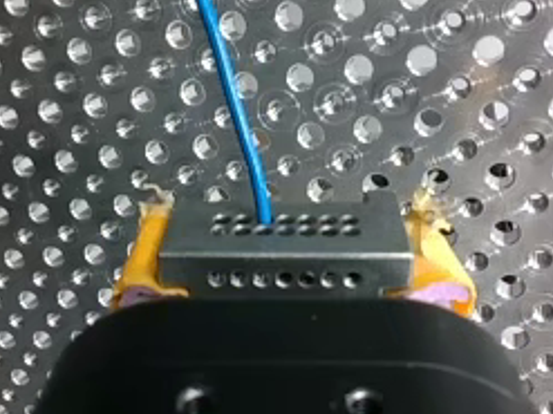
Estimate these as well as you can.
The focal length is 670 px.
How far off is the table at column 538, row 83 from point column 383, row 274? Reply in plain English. About 11.2 centimetres.
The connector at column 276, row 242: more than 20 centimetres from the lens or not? no
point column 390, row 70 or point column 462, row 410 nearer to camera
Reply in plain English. It looks like point column 462, row 410 is nearer.
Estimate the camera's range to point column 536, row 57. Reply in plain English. The depth is 19.7 centimetres.
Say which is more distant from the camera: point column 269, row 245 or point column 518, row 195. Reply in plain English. Point column 518, row 195 is farther.
